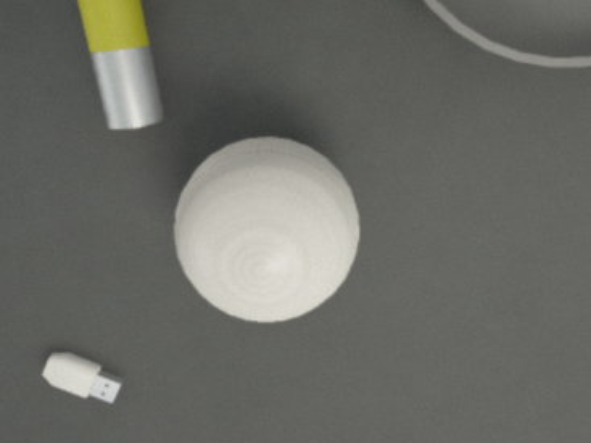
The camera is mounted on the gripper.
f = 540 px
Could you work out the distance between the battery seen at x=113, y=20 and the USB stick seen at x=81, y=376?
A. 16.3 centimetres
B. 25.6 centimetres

A.

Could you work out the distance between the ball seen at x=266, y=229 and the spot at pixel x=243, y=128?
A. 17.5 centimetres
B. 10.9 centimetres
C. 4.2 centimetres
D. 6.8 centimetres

D.

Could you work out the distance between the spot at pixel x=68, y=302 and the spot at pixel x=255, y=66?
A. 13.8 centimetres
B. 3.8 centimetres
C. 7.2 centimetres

A.

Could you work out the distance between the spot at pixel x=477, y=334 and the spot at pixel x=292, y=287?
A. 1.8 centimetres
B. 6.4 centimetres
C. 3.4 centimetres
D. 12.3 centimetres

D.

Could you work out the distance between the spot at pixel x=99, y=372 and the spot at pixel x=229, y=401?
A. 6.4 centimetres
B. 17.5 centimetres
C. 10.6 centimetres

A.

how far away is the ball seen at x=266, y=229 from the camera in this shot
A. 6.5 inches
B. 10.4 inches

A.

